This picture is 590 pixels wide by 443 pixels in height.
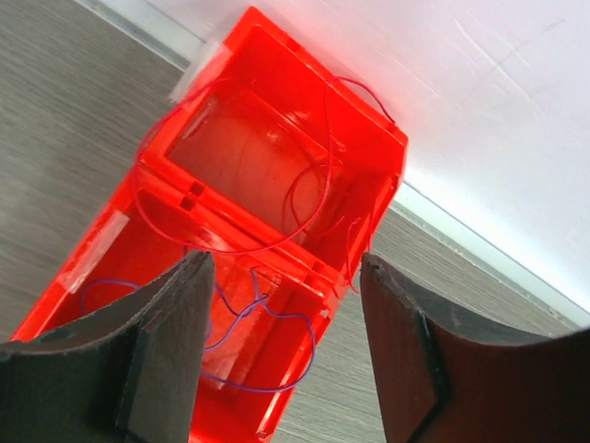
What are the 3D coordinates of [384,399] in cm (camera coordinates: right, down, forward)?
(2.6, 5.2, 11.7)

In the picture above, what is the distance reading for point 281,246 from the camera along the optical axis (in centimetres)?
24.2

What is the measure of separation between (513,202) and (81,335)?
0.355m

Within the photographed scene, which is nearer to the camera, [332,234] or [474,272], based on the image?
[332,234]

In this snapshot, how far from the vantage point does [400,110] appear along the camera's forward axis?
0.293 m

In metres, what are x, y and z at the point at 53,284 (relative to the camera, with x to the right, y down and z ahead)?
(-0.121, 0.031, 0.196)

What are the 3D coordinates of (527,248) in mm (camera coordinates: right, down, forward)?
(246, 28, 416)

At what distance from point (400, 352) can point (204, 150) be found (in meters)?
0.242

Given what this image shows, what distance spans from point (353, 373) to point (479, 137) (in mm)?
223

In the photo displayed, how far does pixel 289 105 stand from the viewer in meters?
0.309

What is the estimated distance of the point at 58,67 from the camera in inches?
10.51

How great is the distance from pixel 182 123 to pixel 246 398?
0.204 m

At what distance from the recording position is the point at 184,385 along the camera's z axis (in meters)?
0.111

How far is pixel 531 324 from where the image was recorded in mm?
448

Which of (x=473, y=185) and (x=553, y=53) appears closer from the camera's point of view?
(x=553, y=53)

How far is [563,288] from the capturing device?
46.7 cm

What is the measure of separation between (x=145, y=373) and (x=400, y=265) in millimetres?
325

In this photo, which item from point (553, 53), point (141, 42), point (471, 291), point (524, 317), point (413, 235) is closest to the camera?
point (553, 53)

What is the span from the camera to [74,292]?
200 millimetres

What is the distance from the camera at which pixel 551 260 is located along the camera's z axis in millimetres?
416

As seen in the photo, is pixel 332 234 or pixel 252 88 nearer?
pixel 252 88

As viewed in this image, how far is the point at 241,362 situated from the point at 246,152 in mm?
166

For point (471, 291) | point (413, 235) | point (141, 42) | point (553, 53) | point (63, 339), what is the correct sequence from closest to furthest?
point (63, 339) → point (553, 53) → point (141, 42) → point (413, 235) → point (471, 291)
